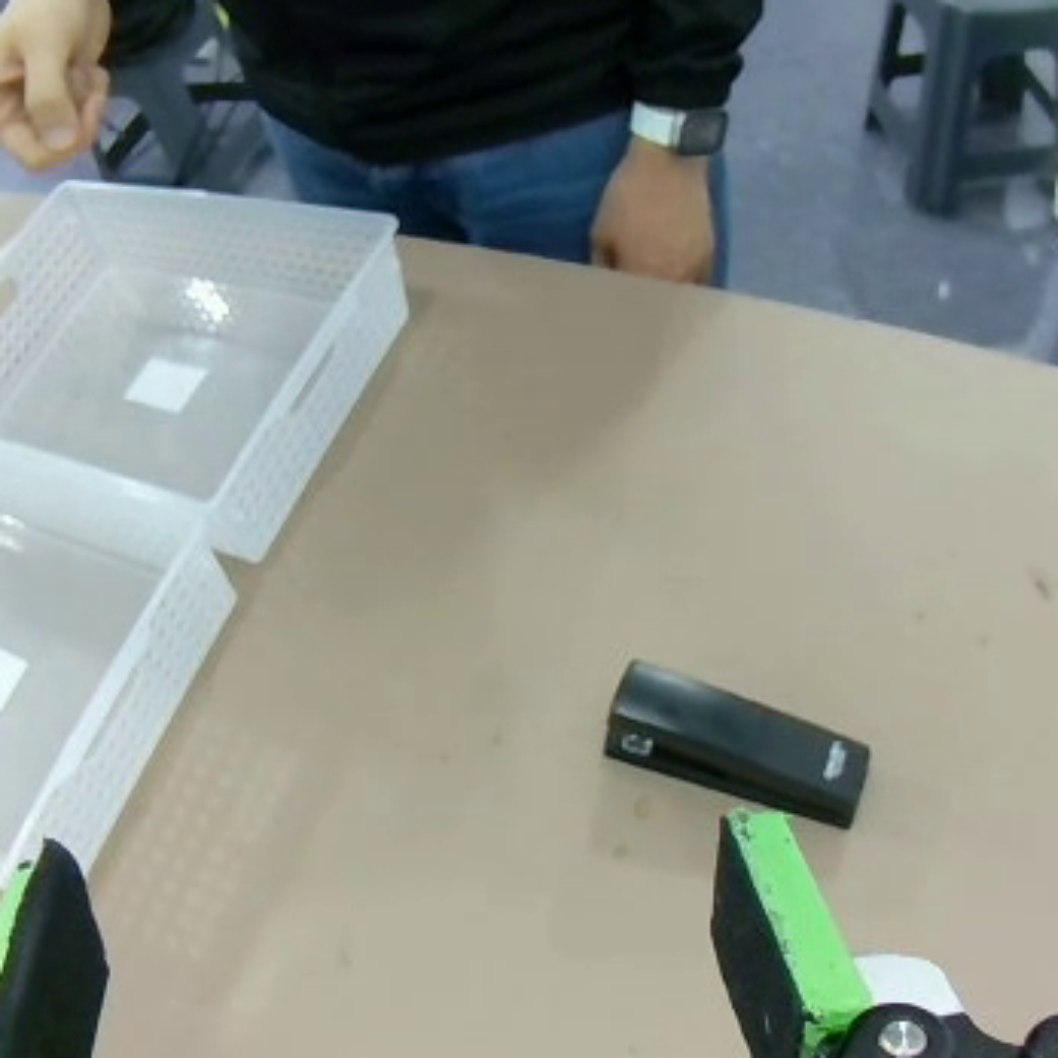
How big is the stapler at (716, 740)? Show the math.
True span ≈ 11.3 cm
Endpoints: (610, 705), (862, 788)
Apparent span = sqrt((862 - 610)^2 + (788 - 705)^2) = 265 px
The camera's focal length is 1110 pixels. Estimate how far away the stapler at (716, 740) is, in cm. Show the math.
Depth = focal length * true span / apparent span = 1110 * 11.3 / 265 = 47.3 cm
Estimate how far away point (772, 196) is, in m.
1.896
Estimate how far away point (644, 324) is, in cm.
63.1
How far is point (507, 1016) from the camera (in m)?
0.459
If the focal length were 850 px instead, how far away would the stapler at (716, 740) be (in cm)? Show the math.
Depth = focal length * true span / apparent span = 850 * 11.3 / 265 = 36.2 cm
